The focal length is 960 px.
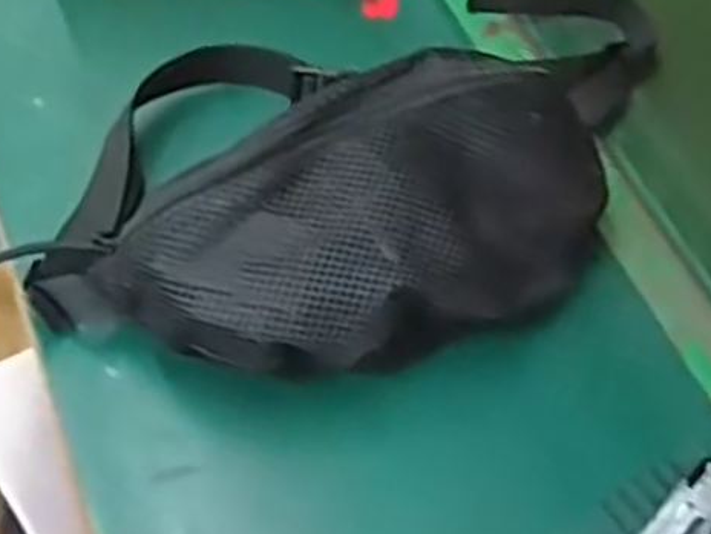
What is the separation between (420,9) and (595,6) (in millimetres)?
118

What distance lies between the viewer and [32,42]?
2.117 feet

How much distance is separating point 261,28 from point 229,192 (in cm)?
24.4

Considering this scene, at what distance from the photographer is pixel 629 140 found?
605 millimetres

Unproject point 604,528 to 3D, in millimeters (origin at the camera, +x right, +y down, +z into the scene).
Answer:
(118, 124, 447)

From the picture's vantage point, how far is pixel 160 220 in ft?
1.440

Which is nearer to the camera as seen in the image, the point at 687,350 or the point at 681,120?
the point at 687,350

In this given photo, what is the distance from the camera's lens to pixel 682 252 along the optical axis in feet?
1.823

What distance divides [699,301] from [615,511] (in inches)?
5.64

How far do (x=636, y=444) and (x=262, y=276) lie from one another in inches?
8.01

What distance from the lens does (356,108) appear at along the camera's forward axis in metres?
0.471

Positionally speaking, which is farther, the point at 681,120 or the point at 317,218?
the point at 681,120

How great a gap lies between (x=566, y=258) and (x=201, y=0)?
1.036ft

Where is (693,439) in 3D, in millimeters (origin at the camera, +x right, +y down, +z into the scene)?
(168, 86, 473)

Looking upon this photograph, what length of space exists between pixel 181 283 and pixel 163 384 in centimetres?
7.1

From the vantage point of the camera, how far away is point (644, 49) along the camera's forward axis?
0.623 meters

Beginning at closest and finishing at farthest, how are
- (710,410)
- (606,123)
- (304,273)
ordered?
(304,273), (710,410), (606,123)

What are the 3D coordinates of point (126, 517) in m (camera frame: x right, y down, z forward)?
(-0.109, 0.119, 0.449)

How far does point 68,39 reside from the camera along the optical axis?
637mm

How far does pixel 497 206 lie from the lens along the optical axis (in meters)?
0.463

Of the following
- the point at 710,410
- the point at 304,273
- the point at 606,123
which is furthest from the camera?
the point at 606,123

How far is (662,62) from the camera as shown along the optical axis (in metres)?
0.654
